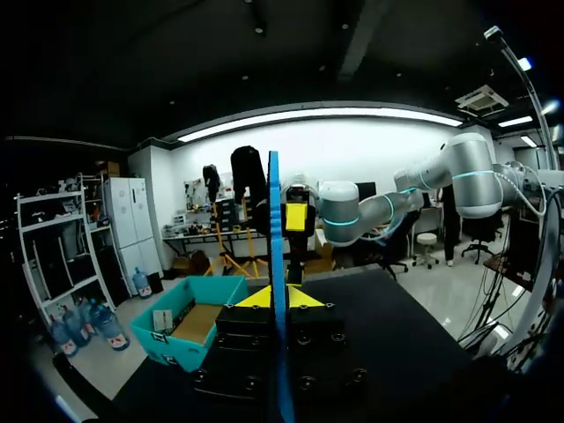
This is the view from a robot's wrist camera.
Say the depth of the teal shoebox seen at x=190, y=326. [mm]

Around 580 mm.

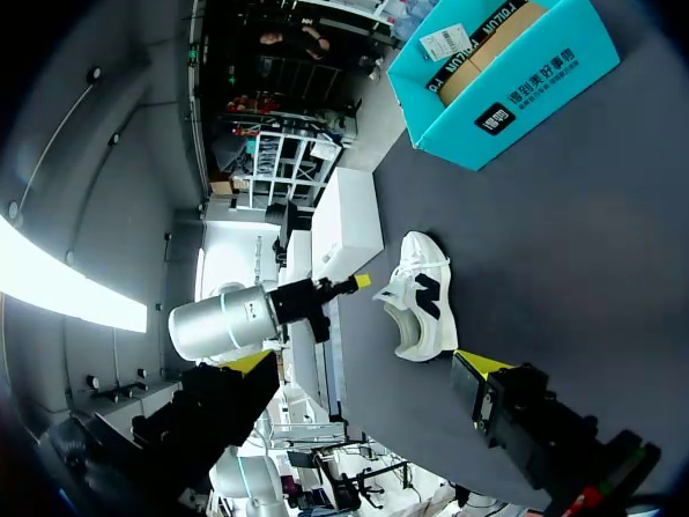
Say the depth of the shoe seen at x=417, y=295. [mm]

Around 457 mm.

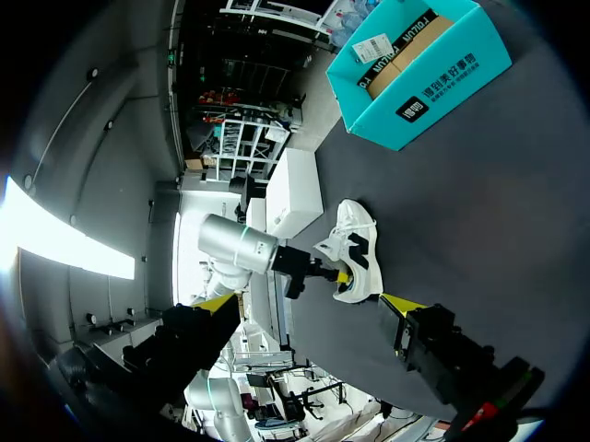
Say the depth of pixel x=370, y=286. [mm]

Around 449 mm.

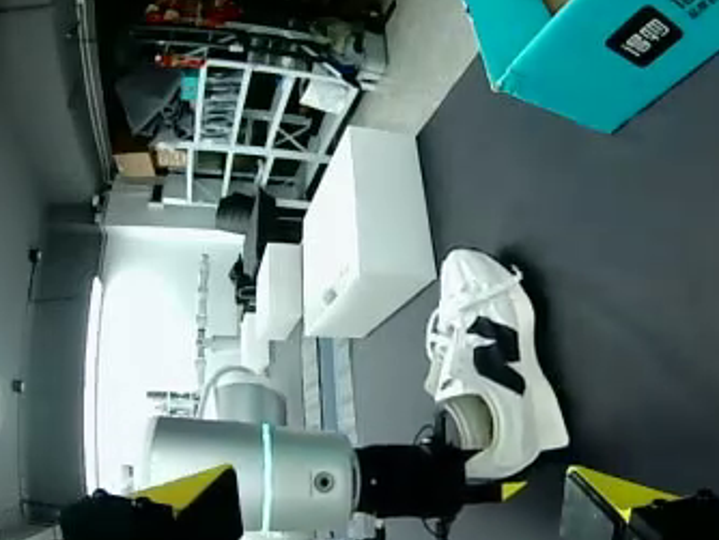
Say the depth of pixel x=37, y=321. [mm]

Around 4238 mm.

